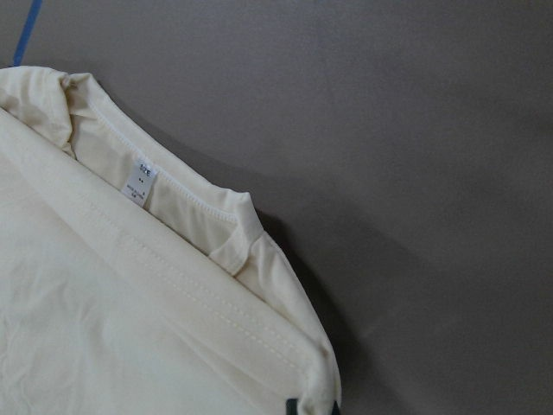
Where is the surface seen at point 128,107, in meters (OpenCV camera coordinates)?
(-0.095, -0.063, 0.254)

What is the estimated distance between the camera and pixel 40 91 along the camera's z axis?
27.3 cm

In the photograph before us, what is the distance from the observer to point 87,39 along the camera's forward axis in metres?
0.268

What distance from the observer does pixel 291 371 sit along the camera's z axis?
0.180 m

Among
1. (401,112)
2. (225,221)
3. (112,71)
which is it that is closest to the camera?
(401,112)

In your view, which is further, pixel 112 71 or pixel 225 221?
pixel 112 71

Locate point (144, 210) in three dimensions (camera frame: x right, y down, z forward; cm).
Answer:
(-8.0, 0.3, 24.0)

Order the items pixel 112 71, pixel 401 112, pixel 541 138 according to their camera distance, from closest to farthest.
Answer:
pixel 541 138 → pixel 401 112 → pixel 112 71

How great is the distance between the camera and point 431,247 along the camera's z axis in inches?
7.01

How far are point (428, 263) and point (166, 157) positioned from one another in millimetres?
156

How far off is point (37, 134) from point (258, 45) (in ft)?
0.562

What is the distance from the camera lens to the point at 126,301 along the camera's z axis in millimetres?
249

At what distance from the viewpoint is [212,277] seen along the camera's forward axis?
0.680 feet

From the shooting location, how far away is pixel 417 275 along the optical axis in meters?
0.181

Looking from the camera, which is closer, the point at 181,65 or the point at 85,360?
the point at 181,65

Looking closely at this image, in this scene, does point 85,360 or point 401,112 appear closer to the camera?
point 401,112

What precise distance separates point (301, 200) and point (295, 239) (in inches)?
0.81

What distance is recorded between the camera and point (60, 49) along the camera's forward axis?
280 mm

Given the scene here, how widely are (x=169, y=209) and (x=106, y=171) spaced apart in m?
0.058

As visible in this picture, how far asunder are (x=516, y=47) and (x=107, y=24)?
23.6 centimetres

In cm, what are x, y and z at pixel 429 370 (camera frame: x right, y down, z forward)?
(6.8, 7.4, 17.9)

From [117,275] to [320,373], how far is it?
5.83 inches

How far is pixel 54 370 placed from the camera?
277mm
